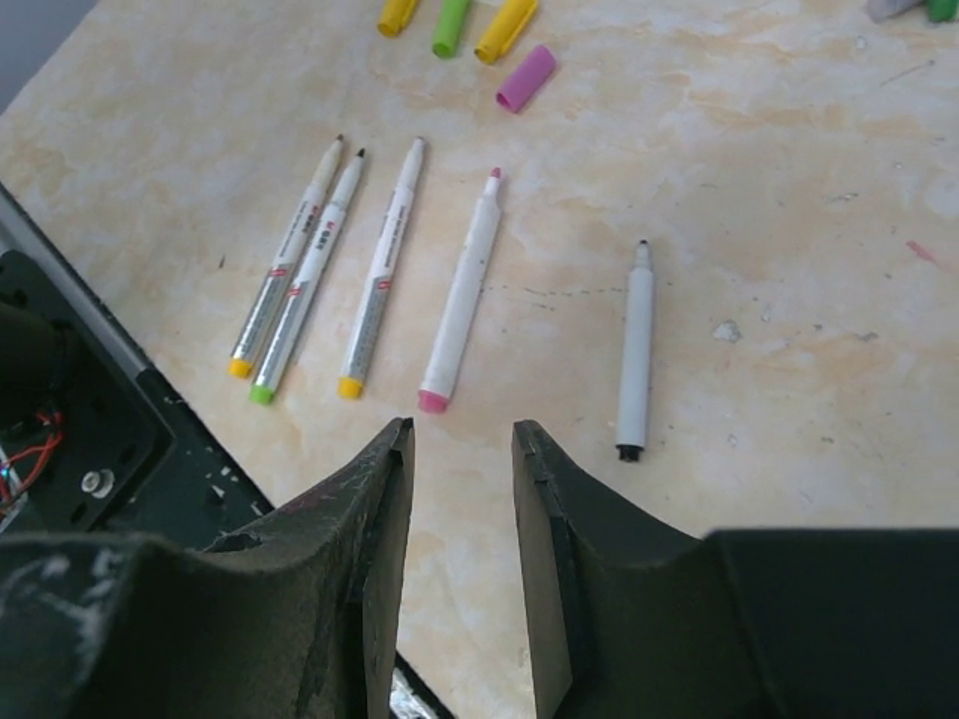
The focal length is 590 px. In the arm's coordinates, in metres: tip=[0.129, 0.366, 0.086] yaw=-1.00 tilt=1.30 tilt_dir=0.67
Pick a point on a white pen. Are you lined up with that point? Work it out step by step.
White pen: at (438, 385)
Where the gripper would land if lowered vertically: (536, 496)
Gap right in the picture ≈ -0.035 m
Gap up in the picture ≈ 0.042 m
Picture right, in the arm's axes = (cos(yaw), sin(yaw)) = (cos(-1.00), sin(-1.00)) = (0.540, -0.841)
Picture up, in the arm's axes = (-sin(yaw), cos(yaw)) = (0.841, 0.540)
Move = gap right × picture right + gap up × picture up = -0.035 × (0.540, -0.841) + 0.042 × (0.841, 0.540) = (0.016, 0.052) m
Goal = tip + move = (0.129, 0.366) + (0.016, 0.052) = (0.145, 0.418) m
Length of the move = √(0.016² + 0.052²) = 0.054 m
Lined up (within 0.02 m)? 0.054 ≥ 0.02, so no
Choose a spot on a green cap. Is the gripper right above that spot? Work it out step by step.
Green cap: at (451, 30)
Where the gripper would land if lowered vertically: (536, 496)
Gap right in the picture ≈ -0.029 m
Gap up in the picture ≈ 0.229 m
Picture right, in the arm's axes = (cos(yaw), sin(yaw)) = (cos(-1.00), sin(-1.00)) = (0.540, -0.841)
Picture up, in the arm's axes = (-sin(yaw), cos(yaw)) = (0.841, 0.540)
Move = gap right × picture right + gap up × picture up = -0.029 × (0.540, -0.841) + 0.229 × (0.841, 0.540) = (0.177, 0.148) m
Goal = tip + move = (0.129, 0.366) + (0.177, 0.148) = (0.306, 0.514) m
Length of the move = √(0.177² + 0.148²) = 0.231 m
Lined up (within 0.02 m)? 0.231 ≥ 0.02, so no
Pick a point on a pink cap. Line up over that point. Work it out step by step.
Pink cap: at (534, 71)
Where the gripper would land if lowered vertically: (536, 496)
Gap right in the picture ≈ 0.012 m
Gap up in the picture ≈ 0.187 m
Picture right, in the arm's axes = (cos(yaw), sin(yaw)) = (cos(-1.00), sin(-1.00)) = (0.540, -0.841)
Picture up, in the arm's axes = (-sin(yaw), cos(yaw)) = (0.841, 0.540)
Move = gap right × picture right + gap up × picture up = 0.012 × (0.540, -0.841) + 0.187 × (0.841, 0.540) = (0.164, 0.091) m
Goal = tip + move = (0.129, 0.366) + (0.164, 0.091) = (0.293, 0.457) m
Length of the move = √(0.164² + 0.091²) = 0.188 m
Lined up before the move (within 0.02 m)? 0.188 ≥ 0.02, so no
